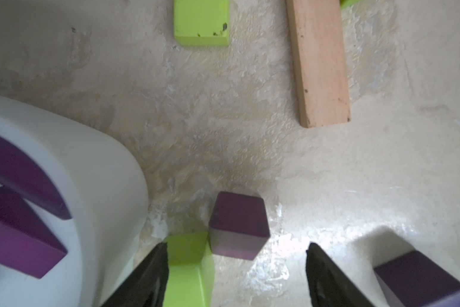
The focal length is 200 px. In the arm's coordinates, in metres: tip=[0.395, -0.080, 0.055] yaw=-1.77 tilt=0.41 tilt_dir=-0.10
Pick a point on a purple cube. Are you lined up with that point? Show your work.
Purple cube: pixel (238, 225)
Going straight down, the gripper lands at: (238, 247)
Offset right in the picture ≈ 0.000 m
Offset up in the picture ≈ 0.010 m
Picture right, in the arm's axes = (cos(yaw), sin(yaw)) = (cos(-1.77), sin(-1.77)) = (-0.198, -0.980)
Picture up, in the arm's axes = (-sin(yaw), cos(yaw)) = (0.980, -0.198)
Move = offset right × picture right + offset up × picture up = 0.000 × (-0.198, -0.980) + 0.010 × (0.980, -0.198) = (0.010, -0.002) m
Target = tip + move = (0.395, -0.080) + (0.010, -0.002) = (0.405, -0.082) m
Length of the move = √(0.010² + (-0.002)²) = 0.010 m
Lined up (within 0.02 m)? 0.010 < 0.02, so yes
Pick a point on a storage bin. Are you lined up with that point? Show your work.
Storage bin: pixel (110, 163)
Going straight down, the gripper lands at: (238, 247)
Offset right in the picture ≈ -0.060 m
Offset up in the picture ≈ 0.040 m
Picture right, in the arm's axes = (cos(yaw), sin(yaw)) = (cos(-1.77), sin(-1.77)) = (-0.198, -0.980)
Picture up, in the arm's axes = (-sin(yaw), cos(yaw)) = (0.980, -0.198)
Move = offset right × picture right + offset up × picture up = -0.060 × (-0.198, -0.980) + 0.040 × (0.980, -0.198) = (0.051, 0.051) m
Target = tip + move = (0.395, -0.080) + (0.051, 0.051) = (0.446, -0.029) m
Length of the move = √(0.051² + 0.051²) = 0.072 m
Lined up (within 0.02 m)? 0.072 ≥ 0.02, so no
